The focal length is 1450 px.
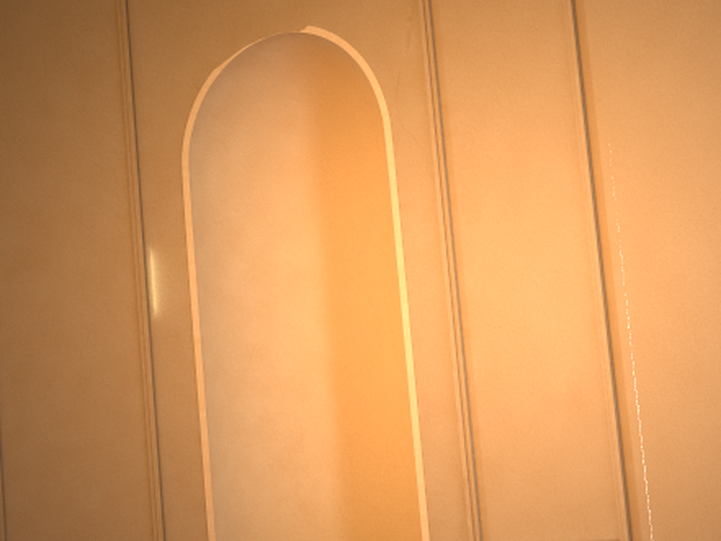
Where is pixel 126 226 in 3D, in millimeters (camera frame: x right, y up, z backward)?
(-960, 181, -6126)

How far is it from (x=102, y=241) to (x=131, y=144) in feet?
1.37

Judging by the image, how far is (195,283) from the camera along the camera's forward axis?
601cm

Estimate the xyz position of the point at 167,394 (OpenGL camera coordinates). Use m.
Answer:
(-0.78, -0.51, -5.99)

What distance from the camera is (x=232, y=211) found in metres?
6.25

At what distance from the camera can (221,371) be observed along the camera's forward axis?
6.06 meters

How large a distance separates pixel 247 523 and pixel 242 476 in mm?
196

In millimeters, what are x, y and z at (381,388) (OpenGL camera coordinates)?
(91, -496, -6112)

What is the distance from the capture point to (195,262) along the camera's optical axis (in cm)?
602

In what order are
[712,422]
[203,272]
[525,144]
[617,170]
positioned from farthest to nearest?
[203,272], [525,144], [617,170], [712,422]

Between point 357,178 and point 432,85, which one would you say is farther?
point 357,178

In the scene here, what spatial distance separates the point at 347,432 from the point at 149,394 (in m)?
0.84

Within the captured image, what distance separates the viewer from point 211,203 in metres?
6.18

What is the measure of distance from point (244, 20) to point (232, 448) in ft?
5.79

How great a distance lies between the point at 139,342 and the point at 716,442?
2.53 metres

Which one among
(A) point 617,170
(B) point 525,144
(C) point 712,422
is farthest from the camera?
(B) point 525,144

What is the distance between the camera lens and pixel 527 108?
5.28 m

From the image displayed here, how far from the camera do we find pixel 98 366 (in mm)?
6070

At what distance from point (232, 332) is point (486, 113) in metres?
1.50

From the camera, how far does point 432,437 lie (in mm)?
5469

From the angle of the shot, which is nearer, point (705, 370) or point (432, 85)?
point (705, 370)

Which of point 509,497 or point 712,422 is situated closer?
point 712,422

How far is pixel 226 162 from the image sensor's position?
20.6 ft
